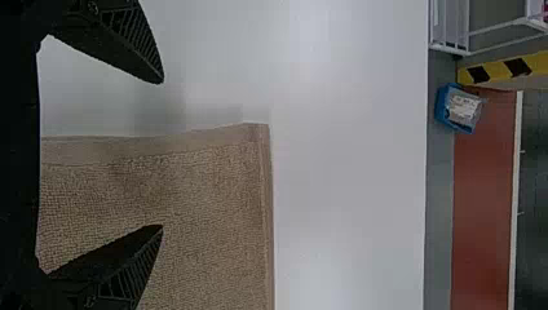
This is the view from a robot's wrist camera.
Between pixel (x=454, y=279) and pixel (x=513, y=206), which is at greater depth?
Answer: pixel (x=513, y=206)
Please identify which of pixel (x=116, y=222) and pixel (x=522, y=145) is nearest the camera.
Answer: pixel (x=116, y=222)
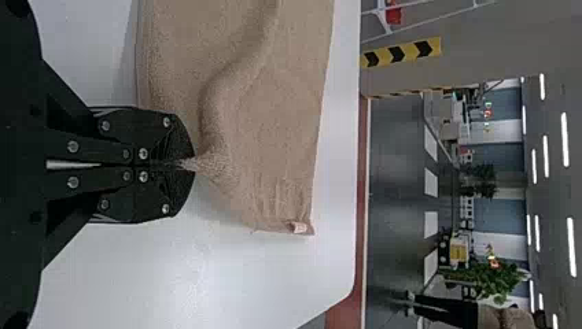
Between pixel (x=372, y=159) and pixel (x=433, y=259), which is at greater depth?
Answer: pixel (x=433, y=259)
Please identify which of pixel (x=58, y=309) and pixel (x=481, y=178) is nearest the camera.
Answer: pixel (x=58, y=309)
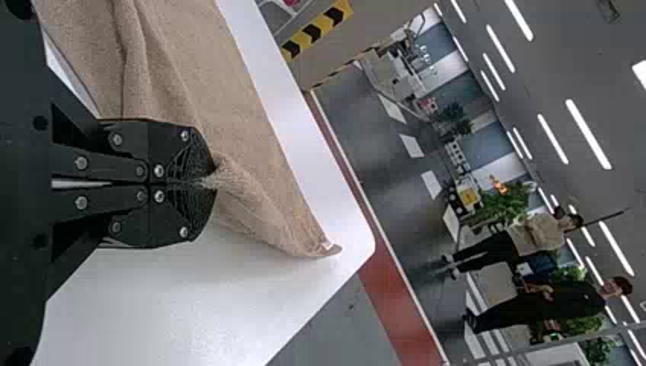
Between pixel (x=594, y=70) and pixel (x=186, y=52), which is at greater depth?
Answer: pixel (x=594, y=70)
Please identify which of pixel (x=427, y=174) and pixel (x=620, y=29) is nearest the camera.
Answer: pixel (x=620, y=29)
